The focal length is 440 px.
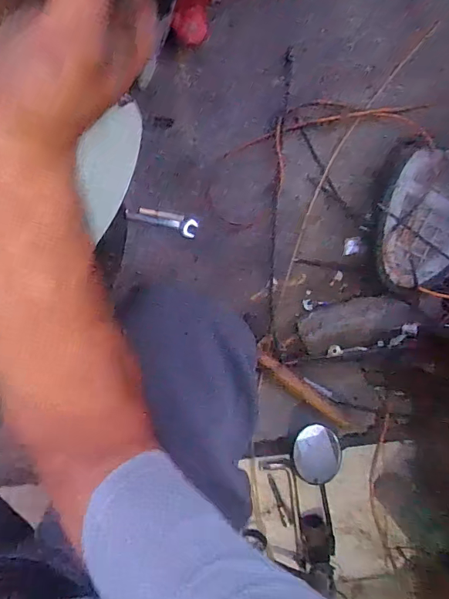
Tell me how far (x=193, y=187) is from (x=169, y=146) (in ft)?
0.284

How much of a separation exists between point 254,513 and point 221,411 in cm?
21.6

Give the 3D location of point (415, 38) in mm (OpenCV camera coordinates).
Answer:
(341, -467, 784)

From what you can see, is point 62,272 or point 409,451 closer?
point 62,272

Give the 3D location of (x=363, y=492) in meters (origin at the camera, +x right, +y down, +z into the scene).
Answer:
(0.269, 0.372, 0.847)

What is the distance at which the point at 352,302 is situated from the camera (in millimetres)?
848

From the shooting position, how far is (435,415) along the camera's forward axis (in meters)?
0.731

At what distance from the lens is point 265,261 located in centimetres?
84.4

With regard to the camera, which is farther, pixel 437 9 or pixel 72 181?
pixel 437 9

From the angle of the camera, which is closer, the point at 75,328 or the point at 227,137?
the point at 75,328

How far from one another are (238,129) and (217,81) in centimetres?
8.9

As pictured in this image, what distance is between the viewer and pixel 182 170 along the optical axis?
81.8 centimetres

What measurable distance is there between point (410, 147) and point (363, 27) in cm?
22.9

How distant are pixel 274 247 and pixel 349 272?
0.153 metres

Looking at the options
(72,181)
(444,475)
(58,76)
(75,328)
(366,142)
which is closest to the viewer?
(58,76)

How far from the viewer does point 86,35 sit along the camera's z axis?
0.592 feet

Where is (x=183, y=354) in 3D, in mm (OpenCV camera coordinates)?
(-79, 106, 842)

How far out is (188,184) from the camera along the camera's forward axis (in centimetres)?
82.5

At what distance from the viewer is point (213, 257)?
0.852 m

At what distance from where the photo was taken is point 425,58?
80.9cm

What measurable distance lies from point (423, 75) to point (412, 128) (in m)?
0.096

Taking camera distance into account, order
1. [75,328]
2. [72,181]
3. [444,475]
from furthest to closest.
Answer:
[444,475] → [75,328] → [72,181]

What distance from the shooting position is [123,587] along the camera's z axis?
26.0 cm
